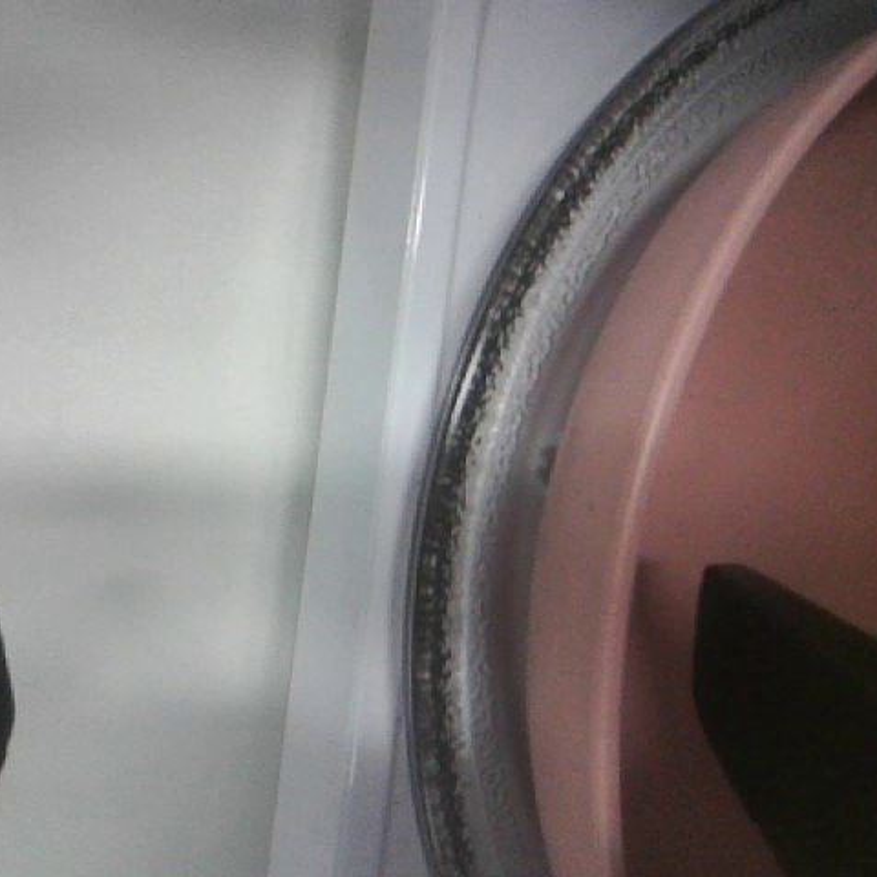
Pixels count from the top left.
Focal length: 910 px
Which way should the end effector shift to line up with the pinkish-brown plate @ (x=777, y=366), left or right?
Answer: Right
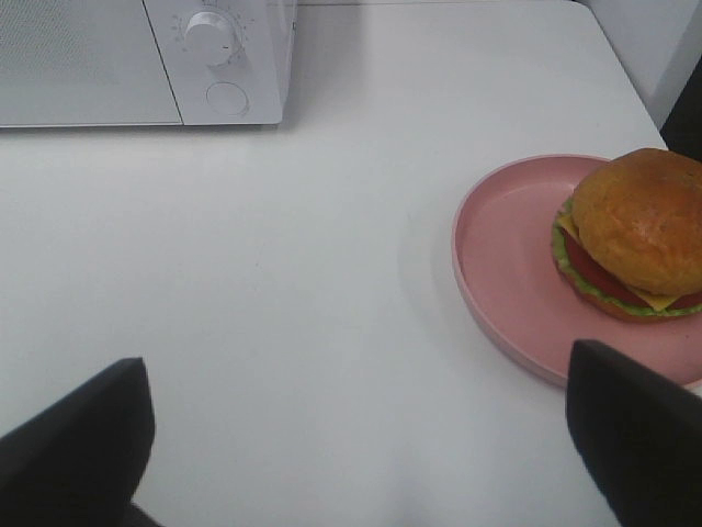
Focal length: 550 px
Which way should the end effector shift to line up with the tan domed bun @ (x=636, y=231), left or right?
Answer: Right
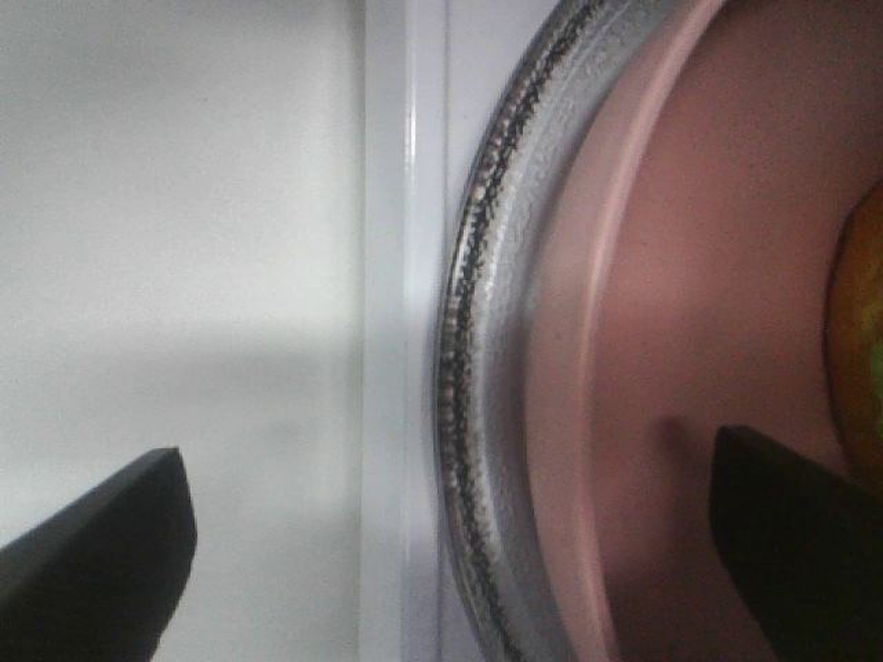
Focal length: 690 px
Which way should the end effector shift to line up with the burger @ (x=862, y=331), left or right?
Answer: Right
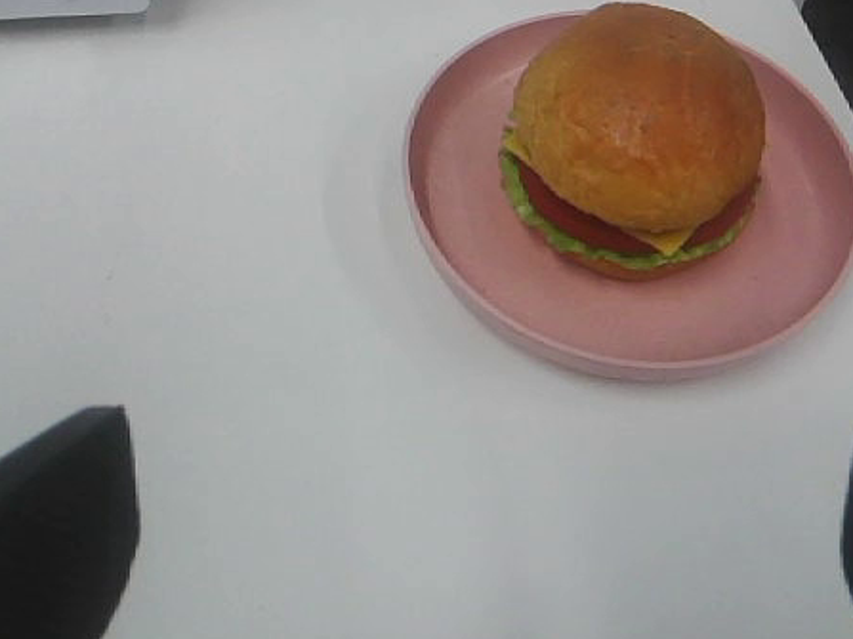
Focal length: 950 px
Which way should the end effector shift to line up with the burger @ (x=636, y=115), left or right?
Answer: Right
